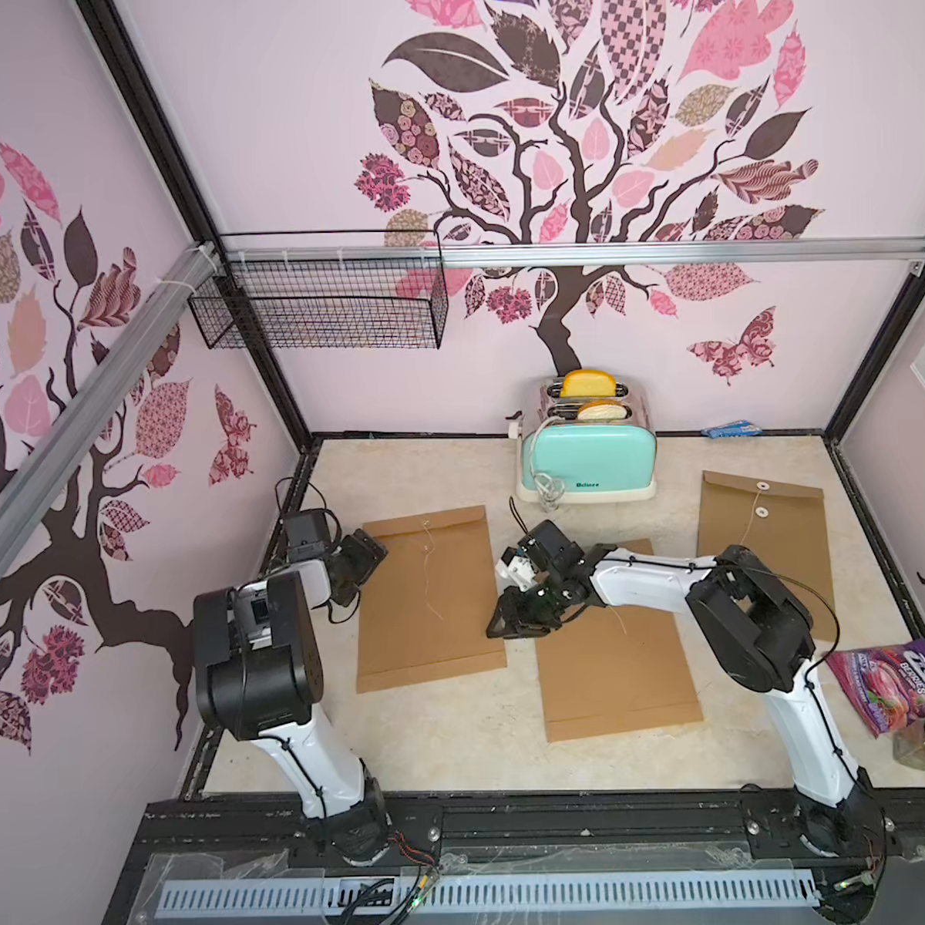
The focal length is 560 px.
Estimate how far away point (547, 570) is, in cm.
80.3
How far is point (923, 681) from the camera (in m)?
0.84
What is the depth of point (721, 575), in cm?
60.6
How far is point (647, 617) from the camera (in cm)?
95.5
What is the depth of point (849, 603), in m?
0.97
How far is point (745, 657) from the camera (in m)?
0.55
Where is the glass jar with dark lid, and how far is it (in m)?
(924, 744), 0.750 m
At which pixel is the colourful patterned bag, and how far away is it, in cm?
(896, 686), 84.8 cm
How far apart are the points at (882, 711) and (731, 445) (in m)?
0.59
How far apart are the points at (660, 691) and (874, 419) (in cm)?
74.9
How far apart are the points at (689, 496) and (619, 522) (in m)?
0.17
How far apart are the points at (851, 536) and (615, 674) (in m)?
0.54
